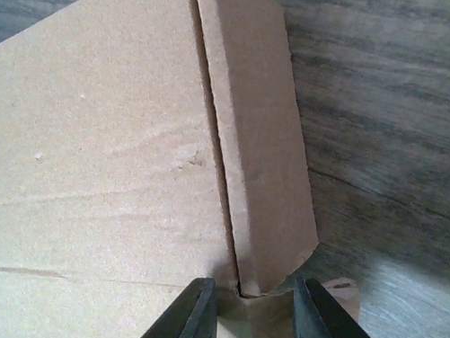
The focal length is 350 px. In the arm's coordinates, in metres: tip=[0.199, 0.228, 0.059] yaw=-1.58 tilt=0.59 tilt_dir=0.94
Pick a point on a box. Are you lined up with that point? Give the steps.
Box: at (136, 163)
Spot straight below the gripper: (254, 298)
Gap right in the image: about -0.036 m
Gap up in the image: about 0.036 m
Image right, in the arm's axes = (cos(yaw), sin(yaw)) = (cos(-1.58), sin(-1.58)) = (-0.009, -1.000)
Image up, in the arm's axes = (-sin(yaw), cos(yaw)) = (1.000, -0.009)
Move = gap right * image right + gap up * image up = -0.036 * (-0.009, -1.000) + 0.036 * (1.000, -0.009) = (0.036, 0.036) m
New position = tip + move = (0.199, 0.228) + (0.036, 0.036) = (0.235, 0.264) m
Length of the move = sqrt(0.036^2 + 0.036^2) = 0.051 m
Lined up (within 0.02 m)? 0.051 >= 0.02, so no
